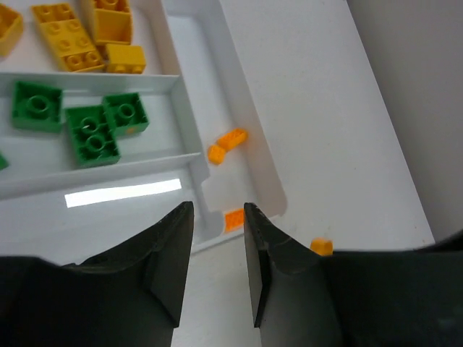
The distance from the fingertips to the small orange brick at <215, 155> is 0.161 m.
